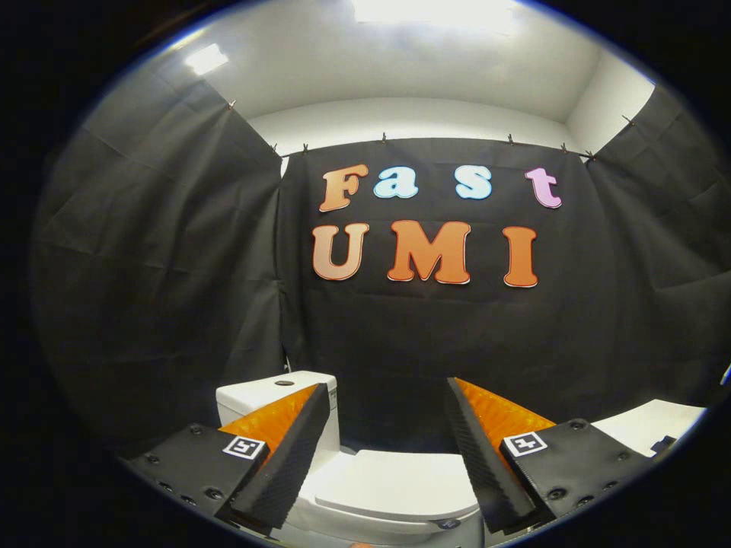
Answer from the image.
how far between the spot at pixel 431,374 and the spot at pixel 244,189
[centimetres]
It comes to 168.1 centimetres.
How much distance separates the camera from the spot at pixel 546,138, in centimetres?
About 136.8 centimetres from the camera.
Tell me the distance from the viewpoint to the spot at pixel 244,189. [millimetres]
The depth is 1409 millimetres.
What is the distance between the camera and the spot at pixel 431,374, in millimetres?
About 1149 millimetres.
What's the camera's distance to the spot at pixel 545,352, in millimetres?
Looks like 963 millimetres.
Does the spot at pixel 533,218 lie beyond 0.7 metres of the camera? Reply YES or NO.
YES.
